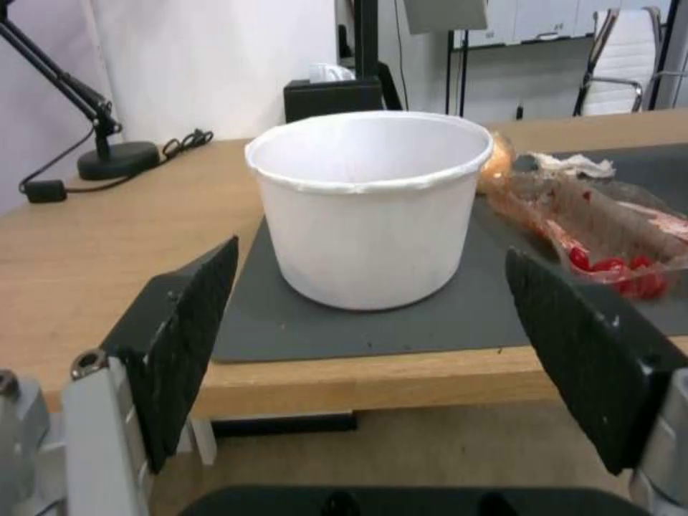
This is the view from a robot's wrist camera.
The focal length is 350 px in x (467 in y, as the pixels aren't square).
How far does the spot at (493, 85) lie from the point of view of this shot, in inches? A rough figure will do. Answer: 119 inches
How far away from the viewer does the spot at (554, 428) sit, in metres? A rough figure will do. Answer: 1.21 metres
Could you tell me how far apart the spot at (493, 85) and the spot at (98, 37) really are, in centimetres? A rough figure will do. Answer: 301 centimetres
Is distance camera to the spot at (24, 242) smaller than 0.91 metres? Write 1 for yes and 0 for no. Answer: 1
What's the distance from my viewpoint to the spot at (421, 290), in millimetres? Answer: 304 millimetres
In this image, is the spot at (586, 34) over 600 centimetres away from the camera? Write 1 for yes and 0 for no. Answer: 0
